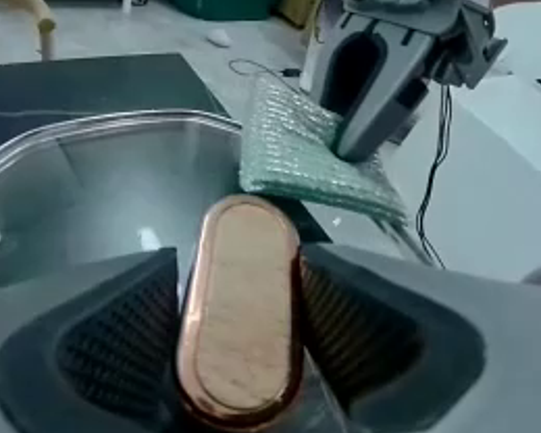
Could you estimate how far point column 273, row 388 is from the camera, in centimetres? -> 10.5
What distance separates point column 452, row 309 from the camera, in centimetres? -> 6.3
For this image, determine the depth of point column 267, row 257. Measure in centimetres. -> 11.1
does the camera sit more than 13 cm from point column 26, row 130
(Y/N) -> Y.
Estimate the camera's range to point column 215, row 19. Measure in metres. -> 2.097
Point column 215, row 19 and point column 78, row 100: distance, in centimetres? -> 239.4
